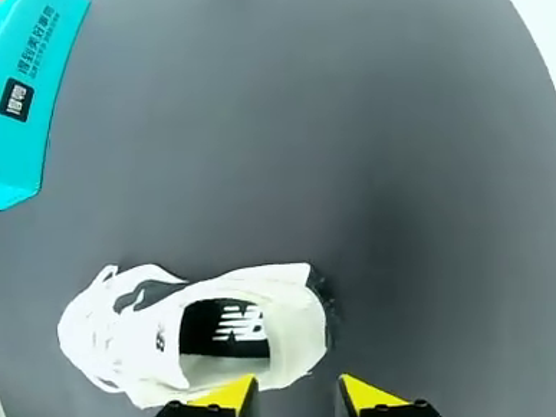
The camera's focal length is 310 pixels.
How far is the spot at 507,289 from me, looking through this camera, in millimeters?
224
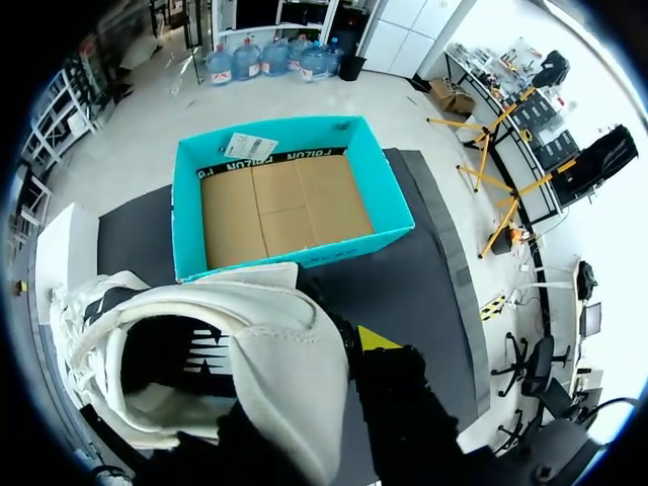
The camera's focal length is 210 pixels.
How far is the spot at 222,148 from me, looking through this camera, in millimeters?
370
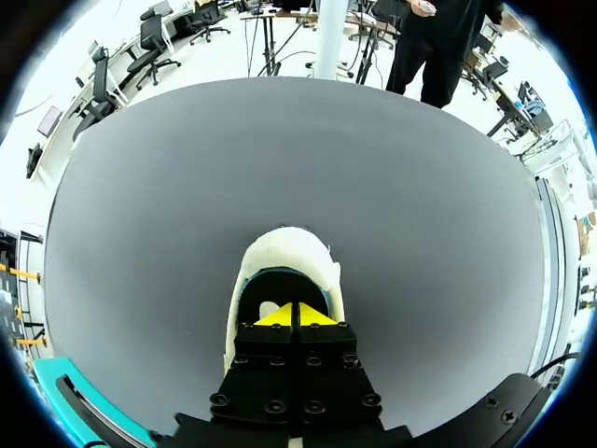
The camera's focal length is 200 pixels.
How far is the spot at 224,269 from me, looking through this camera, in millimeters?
203
